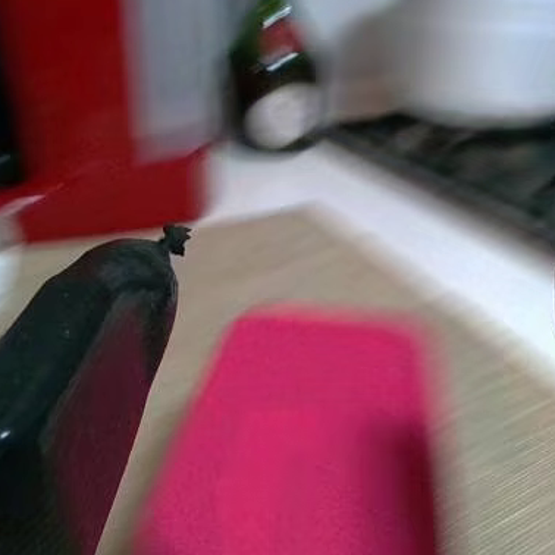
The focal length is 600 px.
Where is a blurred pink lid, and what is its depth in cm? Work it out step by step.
Position in the image: (300, 439)
Opposite edges: (178, 432), (430, 432)
Size in pixels = 430 - 178 = 252 px
Real size: about 6.2 cm
Depth = focal length * real size / size in pixels = 600 * 6.2 / 252 = 14.8 cm
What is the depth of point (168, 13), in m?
0.369
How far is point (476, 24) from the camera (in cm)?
49.9
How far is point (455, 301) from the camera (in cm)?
33.4
